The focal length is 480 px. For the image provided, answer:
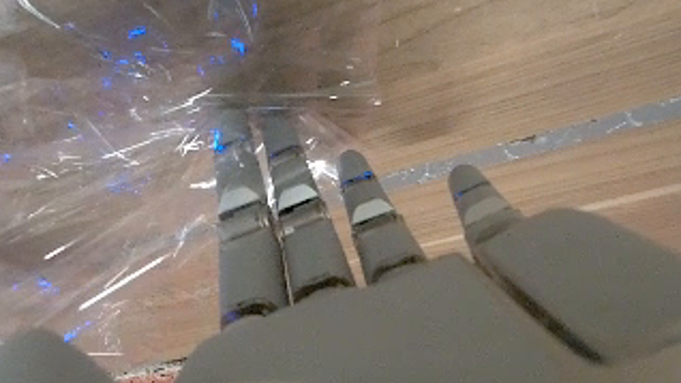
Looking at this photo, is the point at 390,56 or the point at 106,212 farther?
the point at 106,212

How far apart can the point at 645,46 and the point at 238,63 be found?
0.117 m

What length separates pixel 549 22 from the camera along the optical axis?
138mm

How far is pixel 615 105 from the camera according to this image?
0.566 ft

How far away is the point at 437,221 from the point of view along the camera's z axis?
0.211 metres

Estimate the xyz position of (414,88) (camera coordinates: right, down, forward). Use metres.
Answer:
(0.021, -0.028, 0.146)

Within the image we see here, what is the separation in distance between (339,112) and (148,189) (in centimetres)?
6.8

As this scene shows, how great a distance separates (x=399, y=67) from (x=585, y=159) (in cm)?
9.5

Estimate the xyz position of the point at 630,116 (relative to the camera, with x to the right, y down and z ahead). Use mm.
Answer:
(95, -24, 179)

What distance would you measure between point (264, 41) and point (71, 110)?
5.7 centimetres

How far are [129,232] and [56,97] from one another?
2.56 inches

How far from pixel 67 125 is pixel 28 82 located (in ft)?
0.054

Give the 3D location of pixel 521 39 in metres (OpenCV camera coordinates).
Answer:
(0.048, -0.039, 0.140)

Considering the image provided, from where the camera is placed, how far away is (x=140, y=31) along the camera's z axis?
10.7cm

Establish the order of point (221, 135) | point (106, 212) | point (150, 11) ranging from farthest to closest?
point (106, 212)
point (221, 135)
point (150, 11)

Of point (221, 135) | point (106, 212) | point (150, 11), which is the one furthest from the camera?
point (106, 212)

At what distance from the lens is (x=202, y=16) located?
110 mm

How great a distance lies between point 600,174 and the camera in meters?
0.206

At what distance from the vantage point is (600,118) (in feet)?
0.580

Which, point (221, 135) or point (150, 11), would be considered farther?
point (221, 135)

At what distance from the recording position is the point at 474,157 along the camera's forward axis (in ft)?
0.591

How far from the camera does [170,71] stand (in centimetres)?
11.9
